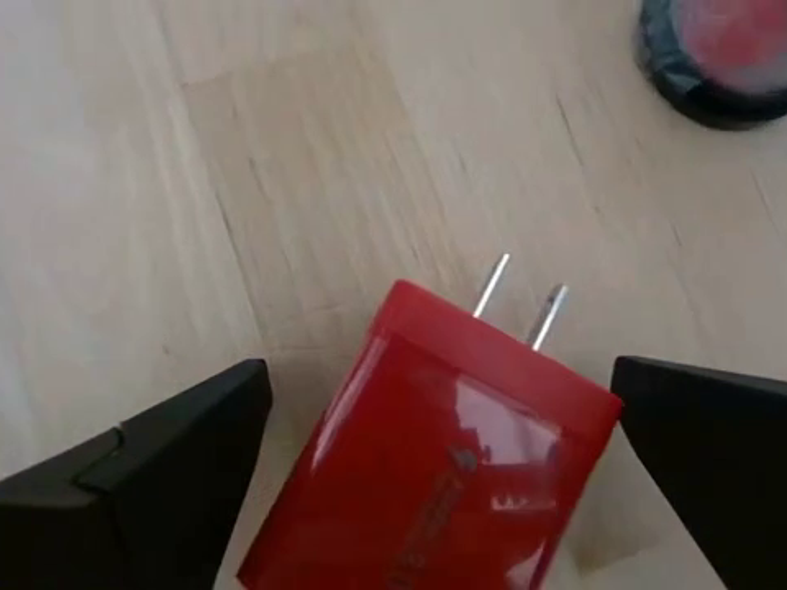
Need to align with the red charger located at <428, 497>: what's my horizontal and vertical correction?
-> Left by 0.005 m / down by 0.004 m.
